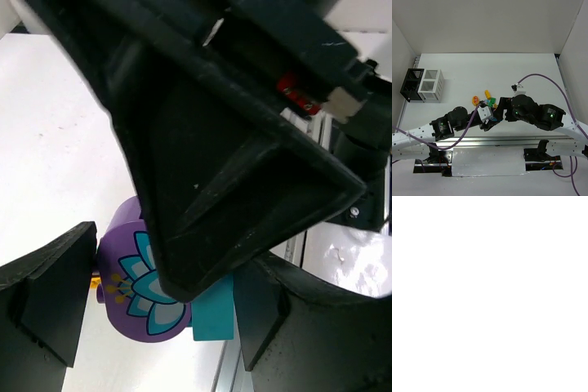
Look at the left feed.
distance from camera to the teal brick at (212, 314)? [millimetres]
I'd estimate 139 millimetres.

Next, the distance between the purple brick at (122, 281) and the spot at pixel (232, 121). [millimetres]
86 millimetres

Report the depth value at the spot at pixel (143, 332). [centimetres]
Maybe 14 centimetres.

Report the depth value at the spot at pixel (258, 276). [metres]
The camera is 0.10 metres from the spot at pixel (258, 276).

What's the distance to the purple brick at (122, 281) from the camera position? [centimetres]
That's 13 centimetres.

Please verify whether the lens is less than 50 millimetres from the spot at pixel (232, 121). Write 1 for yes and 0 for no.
0

